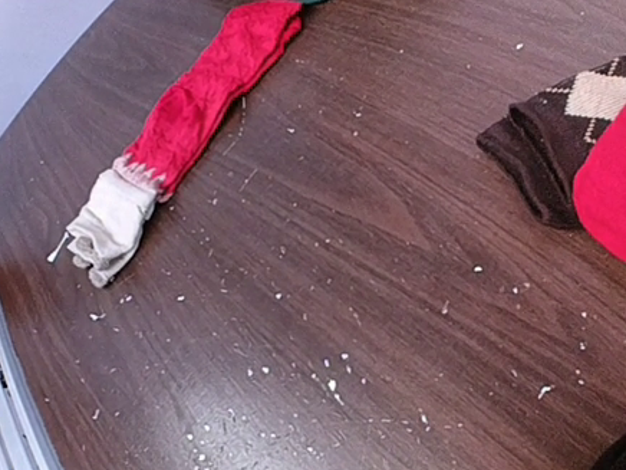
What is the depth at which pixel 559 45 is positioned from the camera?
0.261 m

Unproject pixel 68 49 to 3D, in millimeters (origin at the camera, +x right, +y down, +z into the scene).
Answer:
(-356, -279, 622)

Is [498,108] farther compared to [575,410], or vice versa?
[498,108]

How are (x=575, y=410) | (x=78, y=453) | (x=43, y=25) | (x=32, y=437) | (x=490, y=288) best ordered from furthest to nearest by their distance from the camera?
(x=43, y=25) → (x=32, y=437) → (x=78, y=453) → (x=490, y=288) → (x=575, y=410)

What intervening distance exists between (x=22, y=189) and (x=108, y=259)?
0.824 feet

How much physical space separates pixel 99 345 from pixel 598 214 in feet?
1.043

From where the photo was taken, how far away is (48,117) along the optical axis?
540 mm

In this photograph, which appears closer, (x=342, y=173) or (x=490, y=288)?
(x=490, y=288)

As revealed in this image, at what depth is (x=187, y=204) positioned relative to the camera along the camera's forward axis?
0.337 m

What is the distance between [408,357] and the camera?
22.2cm

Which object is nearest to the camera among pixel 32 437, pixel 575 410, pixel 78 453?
pixel 575 410

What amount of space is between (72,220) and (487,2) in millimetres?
382

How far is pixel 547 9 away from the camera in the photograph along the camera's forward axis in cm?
27.6

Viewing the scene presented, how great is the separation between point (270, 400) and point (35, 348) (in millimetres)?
237

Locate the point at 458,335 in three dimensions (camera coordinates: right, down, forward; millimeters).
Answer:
(68, 46, 216)

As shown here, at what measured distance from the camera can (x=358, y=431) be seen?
0.216 m

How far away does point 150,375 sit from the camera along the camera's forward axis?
285 millimetres

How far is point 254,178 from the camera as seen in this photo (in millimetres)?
317

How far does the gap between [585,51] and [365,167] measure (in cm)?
15.6

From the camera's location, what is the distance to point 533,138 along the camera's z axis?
226 millimetres

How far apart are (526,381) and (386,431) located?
68mm

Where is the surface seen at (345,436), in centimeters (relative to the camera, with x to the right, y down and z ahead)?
(1.6, 9.5, 21.7)
